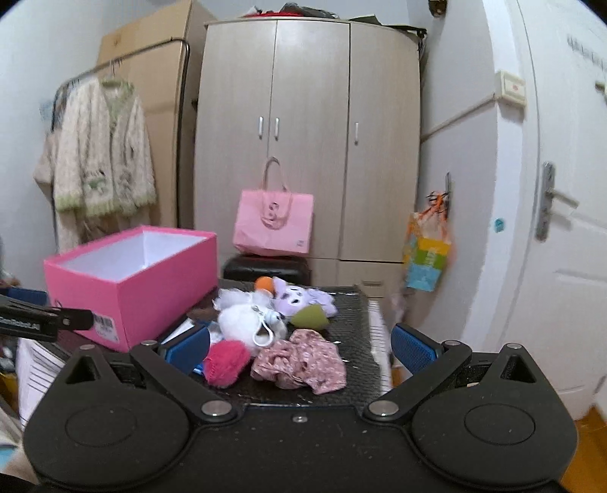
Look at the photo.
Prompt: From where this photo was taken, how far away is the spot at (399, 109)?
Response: Roughly 44 inches

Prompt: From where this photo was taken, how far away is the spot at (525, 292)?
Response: Roughly 25 inches

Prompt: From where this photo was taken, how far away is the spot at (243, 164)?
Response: Roughly 47 inches

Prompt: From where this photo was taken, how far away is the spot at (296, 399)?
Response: Roughly 11 inches

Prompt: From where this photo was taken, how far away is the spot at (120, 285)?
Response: Roughly 11 inches

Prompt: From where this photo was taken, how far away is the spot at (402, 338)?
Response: Roughly 4 inches

